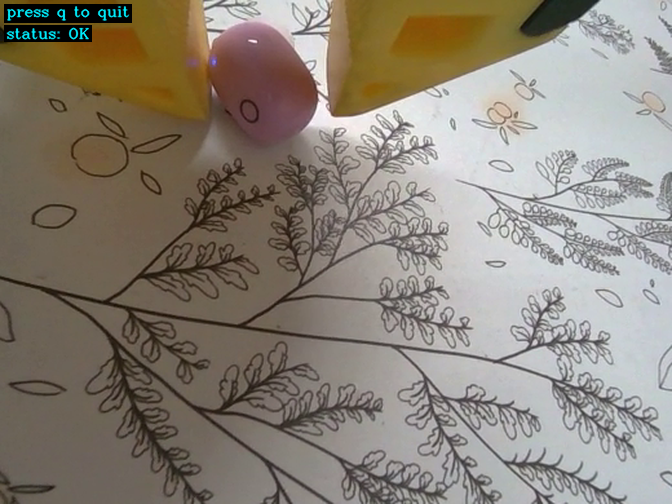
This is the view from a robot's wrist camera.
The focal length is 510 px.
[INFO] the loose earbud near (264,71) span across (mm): 17
